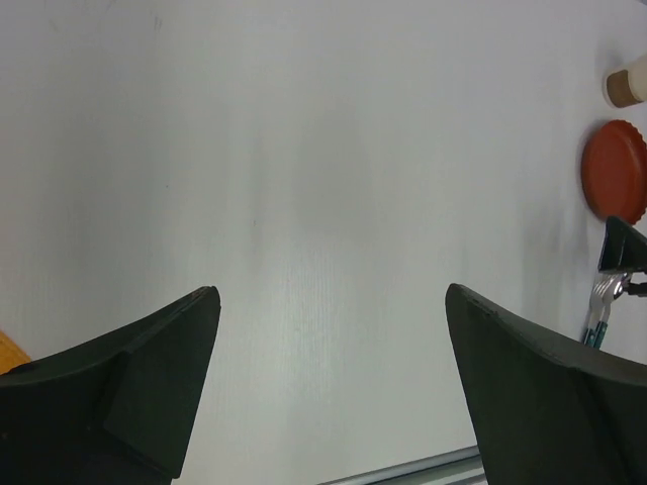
- From the camera, how far is the point at (30, 350)?
A. 0.307 meters
B. 0.430 meters
- A. 0.307 meters
- Is the point at (26, 380) less than 0.05 meters out from the lens?
A. No
B. Yes
- A. No
- In this picture, how far from the camera is the point at (488, 94)?
A. 0.519 meters
B. 0.872 meters
- A. 0.519 meters
- Estimate how far from the lens the point at (130, 249) is.
A. 1.230 meters
B. 0.644 meters
C. 0.337 meters
D. 0.176 meters
- C. 0.337 meters
- Can you tell me which is farther away, the point at (52, 154) or the point at (318, 118)?
A. the point at (52, 154)
B. the point at (318, 118)
- B. the point at (318, 118)
- How far back from the lens is the point at (5, 325)?
A. 0.112 meters
B. 0.300 meters
C. 0.183 meters
- B. 0.300 meters
- Kindly provide the distance between the point at (26, 380) and the point at (30, 350).
A. 0.488 meters
B. 0.755 meters
C. 0.315 meters
D. 1.169 meters
- C. 0.315 meters
